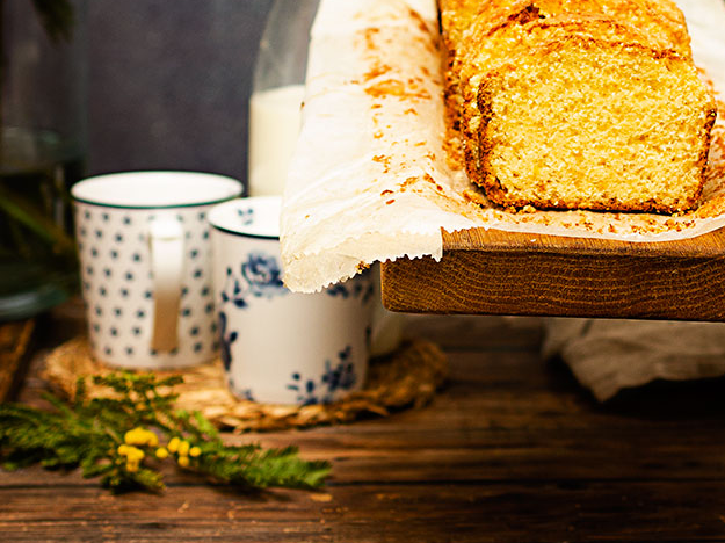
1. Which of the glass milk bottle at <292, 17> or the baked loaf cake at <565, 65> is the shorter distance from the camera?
the baked loaf cake
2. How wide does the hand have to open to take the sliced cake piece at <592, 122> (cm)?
10 cm
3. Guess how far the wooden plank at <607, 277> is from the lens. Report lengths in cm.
85 cm
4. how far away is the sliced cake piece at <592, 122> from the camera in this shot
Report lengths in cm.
89 cm
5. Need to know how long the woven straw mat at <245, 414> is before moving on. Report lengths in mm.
221 mm
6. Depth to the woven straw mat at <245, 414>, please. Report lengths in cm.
107 cm
